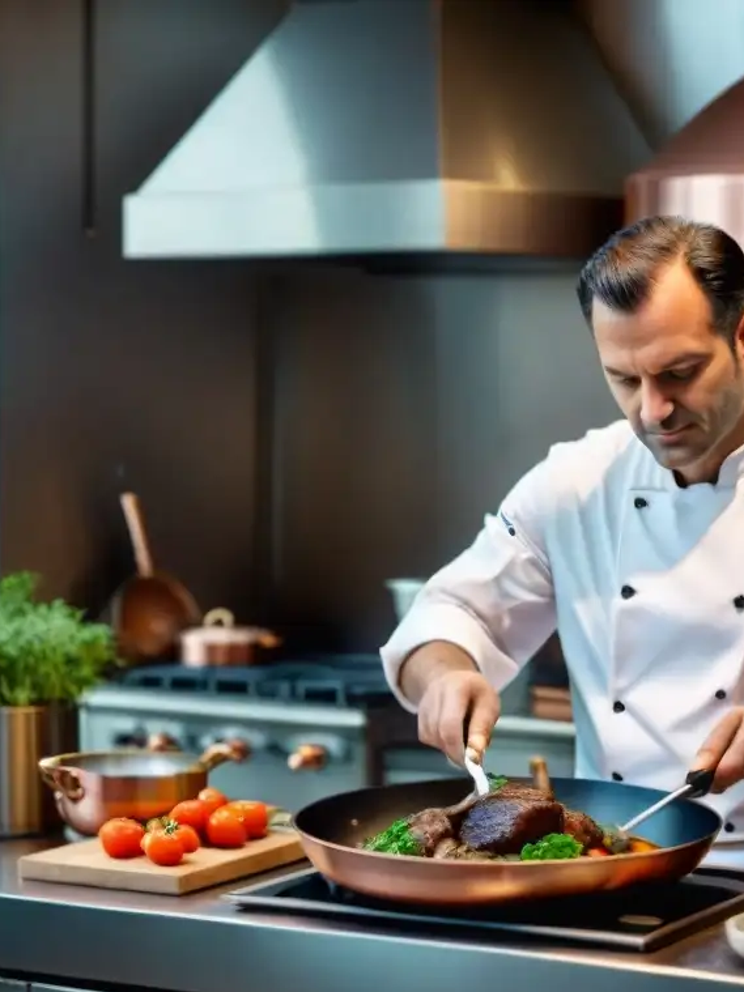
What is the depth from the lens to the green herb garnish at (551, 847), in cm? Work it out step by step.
Edge pixels: (520, 851), (583, 849)
Actual size parallel to the image plane ≈ 7.5 cm
Apparent size = sqrt((583 - 520)^2 + (851 - 849)^2) = 63 px
Focal length ≈ 2190 px
Depth = focal length * actual size / apparent size = 2190 * 7.5 / 63 = 260.7 cm
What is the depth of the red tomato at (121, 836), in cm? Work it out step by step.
Edge pixels: (98, 835), (144, 835)
Actual size parallel to the image plane ≈ 6.1 cm
Apparent size = 144 - 98 = 46 px
Depth = focal length * actual size / apparent size = 2190 * 6.1 / 46 = 290.4 cm
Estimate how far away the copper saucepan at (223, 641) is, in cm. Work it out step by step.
Edge pixels: (179, 643), (280, 640)
Actual size parallel to the image plane ≈ 23.8 cm
Apparent size = sqrt((280 - 179)^2 + (643 - 640)^2) = 101 px
Depth = focal length * actual size / apparent size = 2190 * 23.8 / 101 = 516.1 cm
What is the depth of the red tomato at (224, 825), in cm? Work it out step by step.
Edge pixels: (205, 829), (247, 829)
Actual size parallel to the image plane ≈ 5.6 cm
Apparent size = 247 - 205 = 42 px
Depth = focal length * actual size / apparent size = 2190 * 5.6 / 42 = 292.0 cm
